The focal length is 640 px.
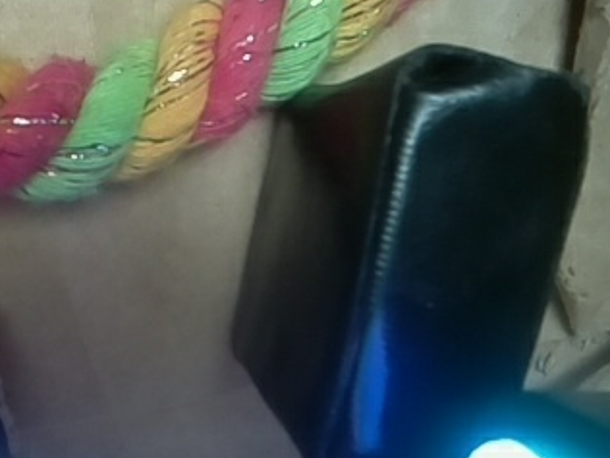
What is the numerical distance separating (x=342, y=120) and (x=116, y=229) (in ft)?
0.12

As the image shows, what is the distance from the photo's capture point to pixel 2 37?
7.8cm

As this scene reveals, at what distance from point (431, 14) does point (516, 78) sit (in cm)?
3.7

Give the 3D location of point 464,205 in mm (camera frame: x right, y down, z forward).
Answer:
(16, -2, 66)

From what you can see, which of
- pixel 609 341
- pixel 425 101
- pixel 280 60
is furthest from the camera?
pixel 609 341

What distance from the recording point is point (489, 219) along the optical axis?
0.07 m

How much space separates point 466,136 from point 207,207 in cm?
4.2

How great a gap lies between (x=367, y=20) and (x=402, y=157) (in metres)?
0.03

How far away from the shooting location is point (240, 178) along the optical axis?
94 millimetres

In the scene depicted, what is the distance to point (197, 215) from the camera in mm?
93

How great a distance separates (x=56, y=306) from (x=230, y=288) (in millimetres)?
26

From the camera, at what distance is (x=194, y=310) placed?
9.6 centimetres

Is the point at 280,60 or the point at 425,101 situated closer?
the point at 425,101

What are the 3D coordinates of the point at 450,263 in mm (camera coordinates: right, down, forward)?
(15, 4, 67)

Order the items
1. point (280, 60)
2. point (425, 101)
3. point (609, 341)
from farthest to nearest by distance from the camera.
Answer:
point (609, 341), point (280, 60), point (425, 101)

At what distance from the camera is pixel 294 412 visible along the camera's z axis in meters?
0.07

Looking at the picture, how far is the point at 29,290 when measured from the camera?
0.285 feet

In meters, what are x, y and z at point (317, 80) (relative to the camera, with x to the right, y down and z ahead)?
(0.002, -0.021, 0.091)

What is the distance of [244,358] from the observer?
0.09 meters

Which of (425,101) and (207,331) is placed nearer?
(425,101)

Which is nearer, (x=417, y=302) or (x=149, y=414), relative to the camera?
(x=417, y=302)

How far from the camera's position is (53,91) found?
7.4 centimetres

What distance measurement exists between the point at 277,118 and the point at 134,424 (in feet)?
0.17
